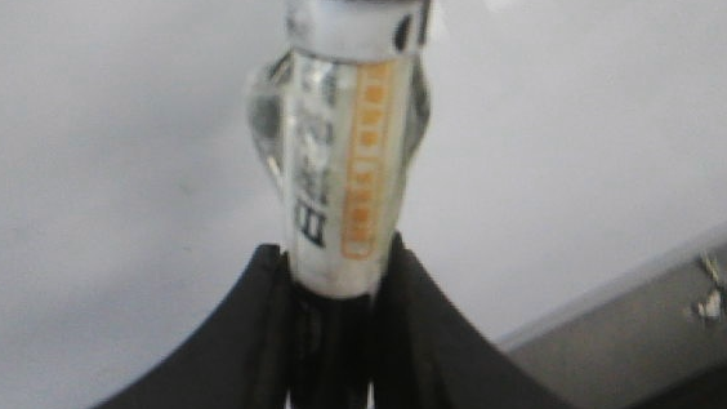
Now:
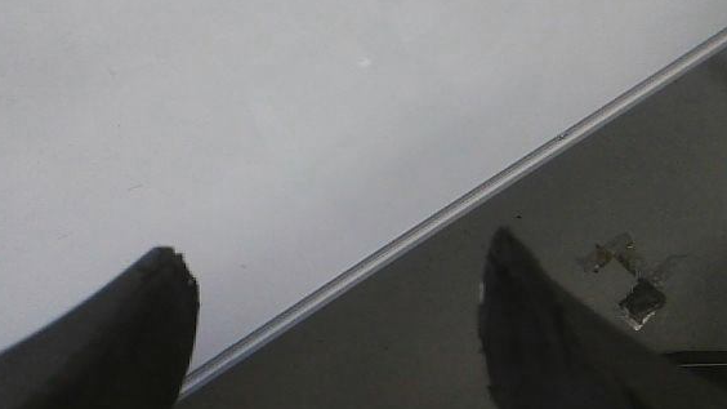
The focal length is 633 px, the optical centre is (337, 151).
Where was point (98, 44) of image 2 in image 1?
[145, 157]
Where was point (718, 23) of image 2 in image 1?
out of view
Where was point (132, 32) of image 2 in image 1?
[195, 138]
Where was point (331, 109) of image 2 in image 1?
[458, 203]
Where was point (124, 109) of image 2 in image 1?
[180, 232]
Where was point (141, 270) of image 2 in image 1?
on the gripper
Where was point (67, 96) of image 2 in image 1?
[99, 225]
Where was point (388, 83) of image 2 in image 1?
[537, 166]
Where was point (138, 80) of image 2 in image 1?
[201, 196]
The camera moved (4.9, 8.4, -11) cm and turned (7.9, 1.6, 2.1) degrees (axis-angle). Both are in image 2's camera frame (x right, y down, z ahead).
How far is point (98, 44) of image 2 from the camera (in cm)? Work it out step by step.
In image 1: (145, 157)
Lens distortion: small
Without the rotation = (145, 157) rotated by (-7.9, -1.6, -2.1) degrees = (125, 253)
Shift in y = 253 - 44 = 209 px
Pixels from centre = 253 - 151 = 102 px
Depth = (focal length × move down - pixels from centre × move ahead) / shift = (633 × 8.4 - 102 × (-11)) / 209 = (5317.2 - (-1122)) / 209 = 6439.2 / 209 = 30.8 cm
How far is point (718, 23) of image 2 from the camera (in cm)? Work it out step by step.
In image 1: out of view, so can't triangulate
Depth by eye ≈ 47.3 cm
